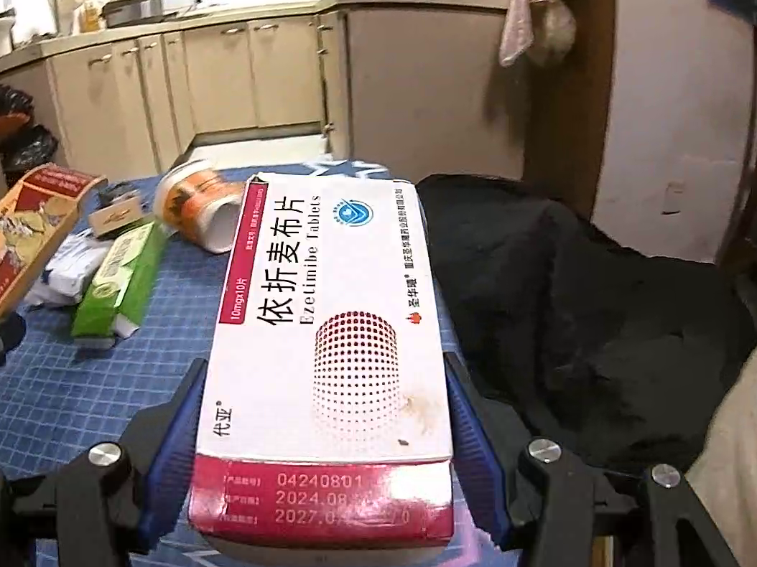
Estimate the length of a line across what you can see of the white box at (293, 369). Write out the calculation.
True size: about 5.6 cm
Edges: (209, 367), (444, 375)
Apparent size = sqrt((444 - 209)^2 + (375 - 367)^2) = 235 px
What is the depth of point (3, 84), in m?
0.92
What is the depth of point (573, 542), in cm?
4.9
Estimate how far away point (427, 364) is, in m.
0.10
